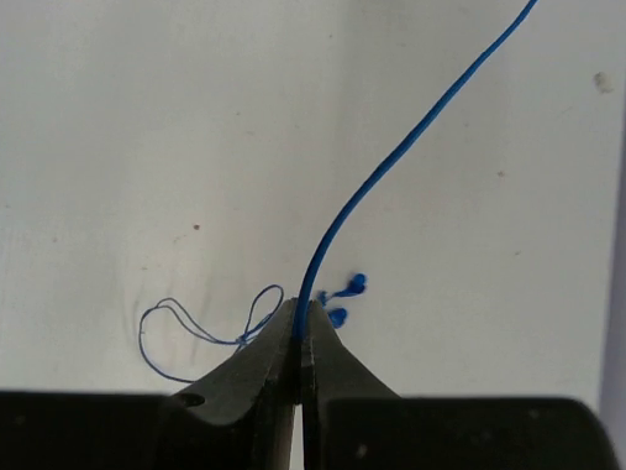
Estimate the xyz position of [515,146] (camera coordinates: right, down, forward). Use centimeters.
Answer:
(23.3, -10.2, 55.5)

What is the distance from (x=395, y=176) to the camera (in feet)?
1.59

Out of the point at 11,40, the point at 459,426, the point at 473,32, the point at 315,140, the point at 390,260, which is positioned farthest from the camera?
the point at 473,32

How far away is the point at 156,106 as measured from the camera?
391 millimetres

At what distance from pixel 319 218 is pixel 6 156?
248 millimetres

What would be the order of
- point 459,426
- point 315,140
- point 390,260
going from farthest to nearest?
point 390,260 → point 315,140 → point 459,426

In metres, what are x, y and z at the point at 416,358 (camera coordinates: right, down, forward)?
(0.106, 0.126, 0.487)

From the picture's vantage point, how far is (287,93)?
439 millimetres

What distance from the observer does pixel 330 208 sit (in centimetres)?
45.3

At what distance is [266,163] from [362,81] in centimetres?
13.1

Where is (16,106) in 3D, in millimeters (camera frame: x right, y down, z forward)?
(-212, -91, 350)

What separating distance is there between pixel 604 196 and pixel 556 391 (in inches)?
10.21

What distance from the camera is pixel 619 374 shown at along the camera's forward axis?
581 mm

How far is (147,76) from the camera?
389 mm

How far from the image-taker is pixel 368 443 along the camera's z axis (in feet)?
0.10

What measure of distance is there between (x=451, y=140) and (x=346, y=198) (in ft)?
0.47

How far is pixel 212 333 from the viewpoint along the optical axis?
1.320 ft

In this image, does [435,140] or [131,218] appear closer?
[131,218]

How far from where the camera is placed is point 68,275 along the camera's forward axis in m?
0.36

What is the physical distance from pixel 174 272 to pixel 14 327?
0.386 ft

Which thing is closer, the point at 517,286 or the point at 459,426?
the point at 459,426

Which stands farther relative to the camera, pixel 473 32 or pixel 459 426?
pixel 473 32

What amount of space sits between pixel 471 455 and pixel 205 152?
1.301 ft
